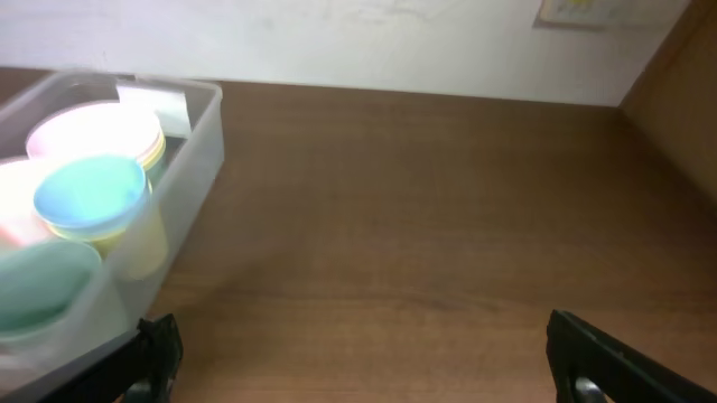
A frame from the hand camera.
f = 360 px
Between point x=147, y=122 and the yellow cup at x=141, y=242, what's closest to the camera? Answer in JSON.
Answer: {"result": "yellow cup at x=141, y=242"}
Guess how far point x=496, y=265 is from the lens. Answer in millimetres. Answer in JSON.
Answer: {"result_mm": 392}
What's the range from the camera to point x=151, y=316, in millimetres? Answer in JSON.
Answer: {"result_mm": 317}
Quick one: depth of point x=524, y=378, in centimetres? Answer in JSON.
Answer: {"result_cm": 30.9}
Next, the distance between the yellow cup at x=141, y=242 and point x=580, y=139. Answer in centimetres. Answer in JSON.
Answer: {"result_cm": 63.1}
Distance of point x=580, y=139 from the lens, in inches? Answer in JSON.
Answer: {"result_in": 23.2}
